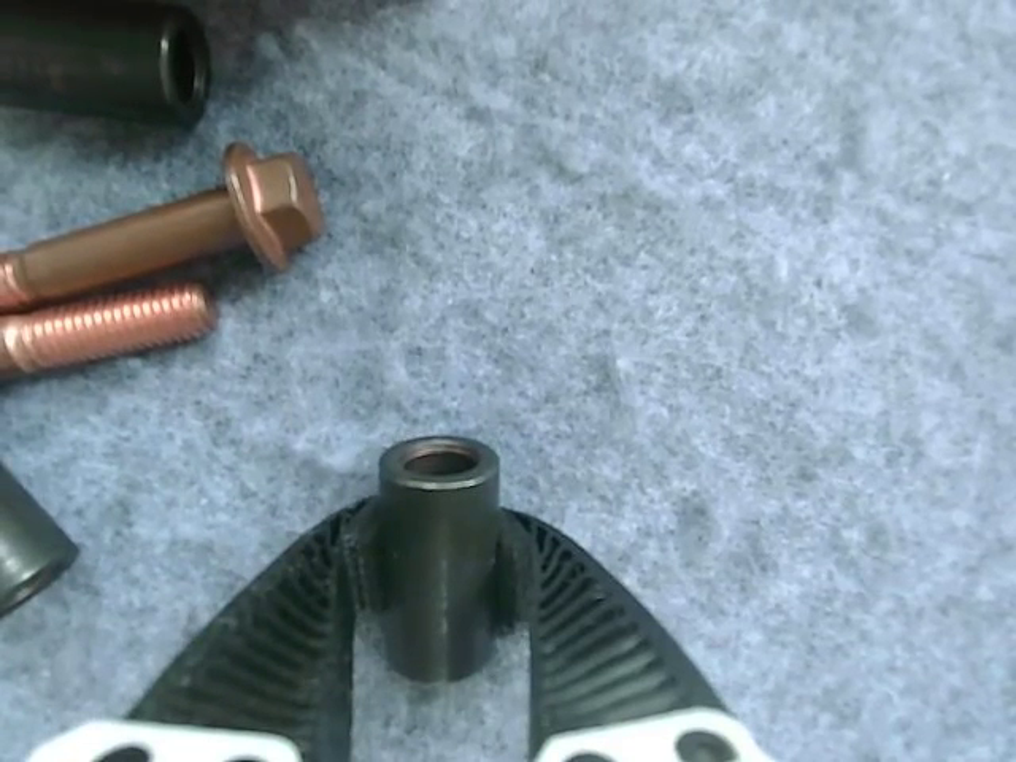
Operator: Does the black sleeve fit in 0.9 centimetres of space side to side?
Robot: No
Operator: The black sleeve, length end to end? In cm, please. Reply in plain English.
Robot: Around 3.7 centimetres, longest side.
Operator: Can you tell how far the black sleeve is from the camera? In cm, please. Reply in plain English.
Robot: Around 10.5 centimetres.
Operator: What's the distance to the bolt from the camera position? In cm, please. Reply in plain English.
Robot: I'd say 11.7 centimetres.
